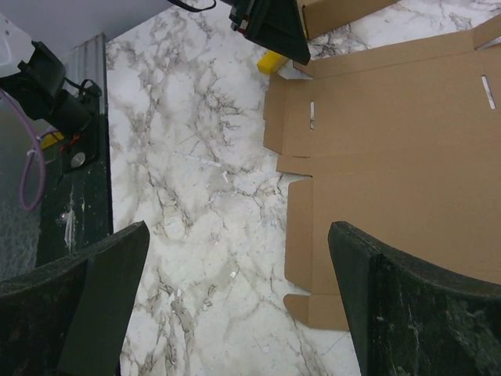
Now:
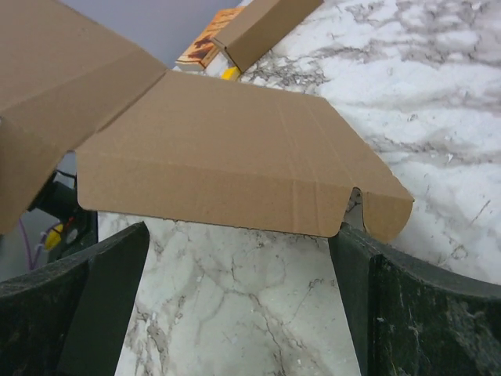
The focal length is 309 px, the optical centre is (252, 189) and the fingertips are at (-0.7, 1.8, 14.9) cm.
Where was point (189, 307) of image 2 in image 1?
[220, 299]
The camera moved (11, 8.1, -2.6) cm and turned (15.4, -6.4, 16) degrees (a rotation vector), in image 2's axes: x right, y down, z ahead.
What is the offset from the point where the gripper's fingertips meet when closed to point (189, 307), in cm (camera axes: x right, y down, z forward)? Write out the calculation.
Match in image 1: (220, 299)
Lens distortion: small
Corrected for the turn = (220, 299) rotated by (-15.4, 6.4, -16) degrees = (301, 405)
Parallax in x = 301 - 189 = 112 px
Pixels from centre = 301 - 252 = 49 px
Depth = (focal length × move right - pixels from centre × move ahead) / parallax = (309 × 11 - 49 × (-2.6)) / 112 = (3399 - (-127.4)) / 112 = 3526.4 / 112 = 31.5 cm
Right of the camera = (x - centre x) × depth / focal length = (189 - 252) × 31.5 / 309 = -6.4 cm
Down from the camera = (y - centre y) × depth / focal length = (307 - 189) × 31.5 / 309 = 12.0 cm
Offset = (right, down, depth) - fingertips = (-6.4, 12.0, 31.5) - (-0.7, 1.8, 14.9) = (-5.7, 10.2, 16.6) cm
Between the fingers? no
